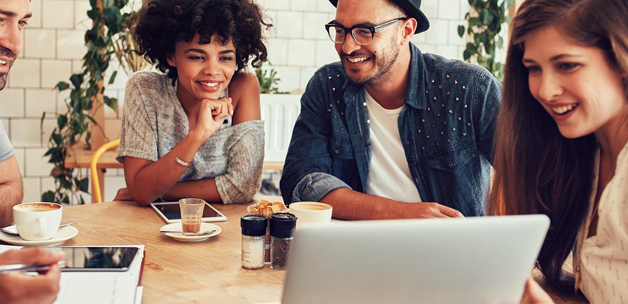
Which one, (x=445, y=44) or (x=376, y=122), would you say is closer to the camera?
(x=376, y=122)

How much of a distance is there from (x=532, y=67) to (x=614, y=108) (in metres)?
0.17

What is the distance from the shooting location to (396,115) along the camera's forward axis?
2120mm

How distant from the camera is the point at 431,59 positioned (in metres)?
2.15

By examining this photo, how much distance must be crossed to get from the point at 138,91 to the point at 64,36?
1511 mm

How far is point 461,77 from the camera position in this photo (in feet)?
6.74

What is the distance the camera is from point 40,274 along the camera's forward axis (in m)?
1.02

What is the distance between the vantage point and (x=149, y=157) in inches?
79.9

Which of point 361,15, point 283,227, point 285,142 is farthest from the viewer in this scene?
point 285,142

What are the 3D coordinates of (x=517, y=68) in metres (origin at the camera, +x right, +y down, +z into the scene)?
(0.42, -0.17, 1.35)

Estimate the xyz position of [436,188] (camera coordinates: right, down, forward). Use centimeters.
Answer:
(39, 12, 205)

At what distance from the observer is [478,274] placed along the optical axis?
85 cm

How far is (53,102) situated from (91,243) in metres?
2.16

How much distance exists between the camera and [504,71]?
141 cm

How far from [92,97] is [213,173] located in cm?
143

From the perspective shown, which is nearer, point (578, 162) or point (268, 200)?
point (578, 162)

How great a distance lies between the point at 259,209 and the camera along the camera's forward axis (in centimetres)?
144

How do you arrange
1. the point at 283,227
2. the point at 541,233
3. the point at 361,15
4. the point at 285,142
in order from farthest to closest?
1. the point at 285,142
2. the point at 361,15
3. the point at 283,227
4. the point at 541,233

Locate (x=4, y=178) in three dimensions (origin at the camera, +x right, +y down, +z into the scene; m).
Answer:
(-0.80, 0.07, 1.73)

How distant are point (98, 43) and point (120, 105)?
0.56 m

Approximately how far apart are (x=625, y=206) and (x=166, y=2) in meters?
1.59

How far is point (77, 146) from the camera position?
3448 mm

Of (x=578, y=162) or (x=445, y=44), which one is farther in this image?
(x=445, y=44)
